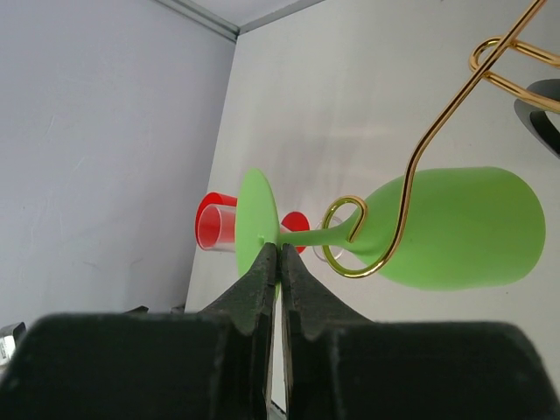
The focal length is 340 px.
Say the depth of the point at (203, 192).
A: 130.5 cm B: 90.6 cm
B: 90.6 cm
Say the depth of the point at (535, 384).
A: 3.1 cm B: 1.9 cm
A: 3.1 cm
Say the depth of the point at (30, 309).
A: 69.9 cm B: 32.4 cm
A: 69.9 cm
Say the depth of the point at (285, 150).
A: 126.8 cm B: 32.2 cm C: 63.9 cm
C: 63.9 cm
Say the depth of the point at (37, 40).
A: 124.9 cm B: 63.5 cm
B: 63.5 cm
